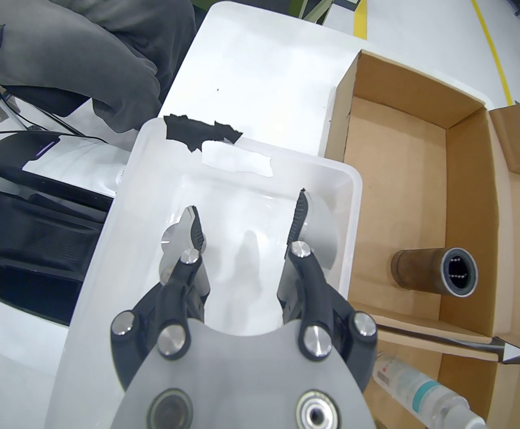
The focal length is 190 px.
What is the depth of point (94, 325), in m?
0.145
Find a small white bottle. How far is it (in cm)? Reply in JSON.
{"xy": [413, 391], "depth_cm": 16.2}
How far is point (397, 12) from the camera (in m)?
1.307
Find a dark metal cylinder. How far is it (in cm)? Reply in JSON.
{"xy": [435, 271], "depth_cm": 18.9}
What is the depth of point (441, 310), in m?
0.242
